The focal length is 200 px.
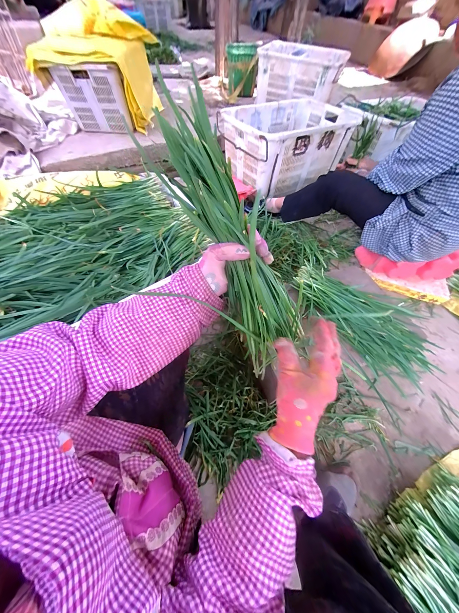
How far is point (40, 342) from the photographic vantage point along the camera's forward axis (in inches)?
9.79

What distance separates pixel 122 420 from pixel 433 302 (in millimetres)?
1150

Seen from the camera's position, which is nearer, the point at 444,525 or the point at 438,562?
the point at 438,562

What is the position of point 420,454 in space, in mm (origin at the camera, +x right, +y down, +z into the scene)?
(554, 429, 580)

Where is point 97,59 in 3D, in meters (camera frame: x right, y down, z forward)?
(-0.664, -1.237, 1.003)

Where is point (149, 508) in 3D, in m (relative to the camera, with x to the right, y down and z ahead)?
(-0.096, 0.243, 0.240)

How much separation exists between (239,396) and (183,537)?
1.167 ft

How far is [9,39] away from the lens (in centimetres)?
117.6

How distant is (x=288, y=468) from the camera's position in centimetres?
22.5

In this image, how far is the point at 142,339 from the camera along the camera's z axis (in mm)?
304

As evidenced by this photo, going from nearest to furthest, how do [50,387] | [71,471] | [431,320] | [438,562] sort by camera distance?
[71,471] < [50,387] < [438,562] < [431,320]

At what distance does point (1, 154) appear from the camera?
108.3 centimetres

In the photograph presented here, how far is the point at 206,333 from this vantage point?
2.529 feet

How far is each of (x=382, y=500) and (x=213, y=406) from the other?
0.499m

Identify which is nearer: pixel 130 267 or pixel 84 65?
pixel 130 267

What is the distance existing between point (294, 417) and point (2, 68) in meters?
2.581

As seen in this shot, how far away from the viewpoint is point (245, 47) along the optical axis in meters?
1.740

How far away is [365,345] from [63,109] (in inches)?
92.54

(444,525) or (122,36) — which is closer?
(444,525)

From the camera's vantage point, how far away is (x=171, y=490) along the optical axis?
0.271 meters

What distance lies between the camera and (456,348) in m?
0.752

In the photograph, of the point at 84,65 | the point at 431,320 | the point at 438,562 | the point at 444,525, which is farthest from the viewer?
the point at 84,65

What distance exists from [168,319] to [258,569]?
29.4 cm
